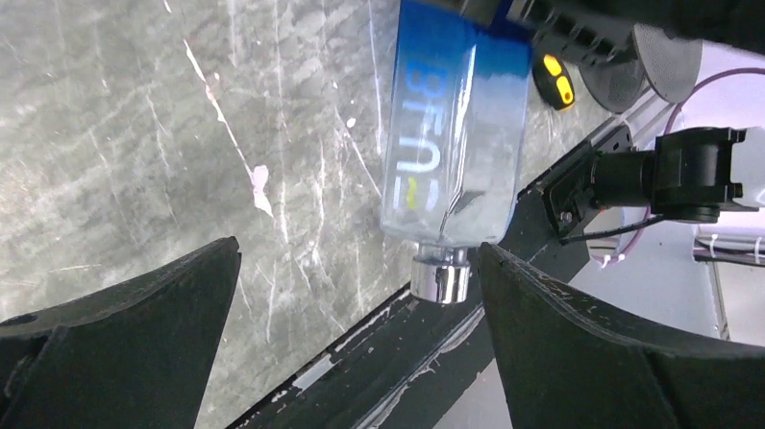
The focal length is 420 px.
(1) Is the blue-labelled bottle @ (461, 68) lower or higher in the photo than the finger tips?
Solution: higher
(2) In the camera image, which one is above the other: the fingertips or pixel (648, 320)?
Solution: the fingertips
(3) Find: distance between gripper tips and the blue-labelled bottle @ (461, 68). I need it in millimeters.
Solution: about 120 mm
